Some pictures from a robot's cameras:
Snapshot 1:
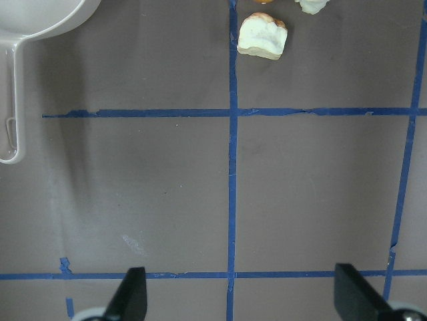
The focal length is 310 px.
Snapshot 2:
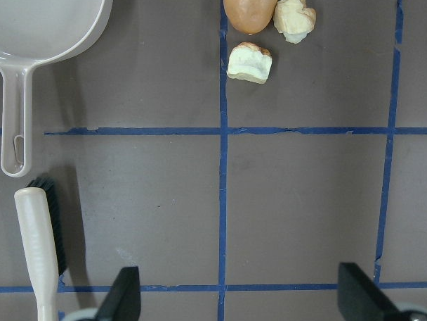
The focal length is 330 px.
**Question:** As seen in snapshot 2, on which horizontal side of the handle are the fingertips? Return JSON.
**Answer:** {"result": "right"}

